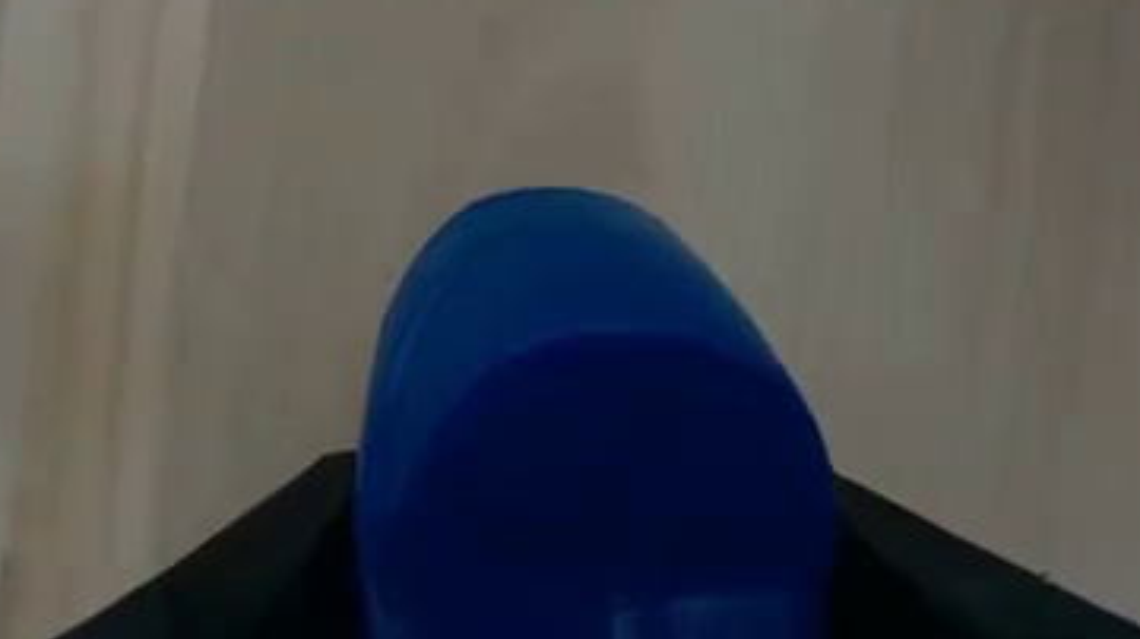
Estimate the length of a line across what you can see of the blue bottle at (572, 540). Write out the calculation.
Physical size ~ 3.9 cm
Endpoints: (359, 540), (831, 540)
Size in pixels = 831 - 359 = 472 px
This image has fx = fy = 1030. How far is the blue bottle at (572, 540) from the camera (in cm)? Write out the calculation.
Distance = focal length * physical size / size in pixels = 1030 * 3.9 / 472 = 8.5 cm
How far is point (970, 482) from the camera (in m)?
0.167
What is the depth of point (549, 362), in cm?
8.0
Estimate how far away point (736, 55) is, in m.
0.174
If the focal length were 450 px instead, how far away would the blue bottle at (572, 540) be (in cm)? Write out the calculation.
Distance = focal length * physical size / size in pixels = 450 * 3.9 / 472 = 3.7 cm
